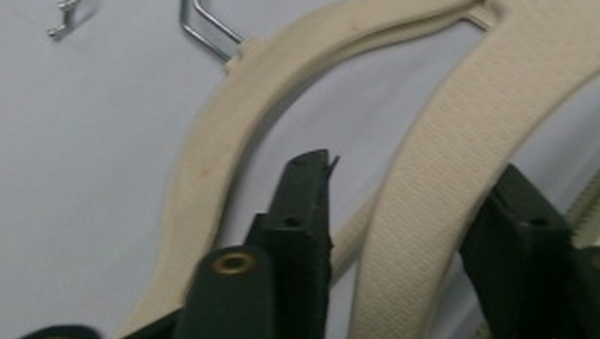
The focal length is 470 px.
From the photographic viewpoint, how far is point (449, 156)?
7.3cm

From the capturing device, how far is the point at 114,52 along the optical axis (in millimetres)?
179

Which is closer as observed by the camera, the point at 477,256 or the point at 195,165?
the point at 477,256

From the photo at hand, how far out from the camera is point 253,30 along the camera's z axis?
17.5cm

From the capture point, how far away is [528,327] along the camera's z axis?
0.07 meters

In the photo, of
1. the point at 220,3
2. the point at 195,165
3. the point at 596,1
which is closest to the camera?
the point at 596,1

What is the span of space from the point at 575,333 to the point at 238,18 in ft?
0.51

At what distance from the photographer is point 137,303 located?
0.14m

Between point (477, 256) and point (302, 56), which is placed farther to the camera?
point (302, 56)

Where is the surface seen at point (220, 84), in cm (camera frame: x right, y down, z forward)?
(-2.7, -3.0, 16.6)

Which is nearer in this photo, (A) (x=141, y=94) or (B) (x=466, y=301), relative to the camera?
(B) (x=466, y=301)

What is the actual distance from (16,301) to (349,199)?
10.4cm

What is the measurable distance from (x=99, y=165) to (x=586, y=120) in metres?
0.16

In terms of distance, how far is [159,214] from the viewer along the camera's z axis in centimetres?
15.2

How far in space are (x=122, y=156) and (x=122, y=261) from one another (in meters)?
0.04

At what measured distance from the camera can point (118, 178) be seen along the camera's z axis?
0.521 feet

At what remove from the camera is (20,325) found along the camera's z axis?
144 mm

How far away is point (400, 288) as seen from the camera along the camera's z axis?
7.8 cm

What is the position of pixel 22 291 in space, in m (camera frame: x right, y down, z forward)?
(-0.083, 0.037, 0.148)

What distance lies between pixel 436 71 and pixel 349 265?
0.08m

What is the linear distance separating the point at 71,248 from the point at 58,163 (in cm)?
3.1

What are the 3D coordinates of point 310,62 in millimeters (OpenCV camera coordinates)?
(4, -38, 164)

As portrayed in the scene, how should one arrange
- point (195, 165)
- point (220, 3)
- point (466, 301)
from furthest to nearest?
point (220, 3)
point (195, 165)
point (466, 301)
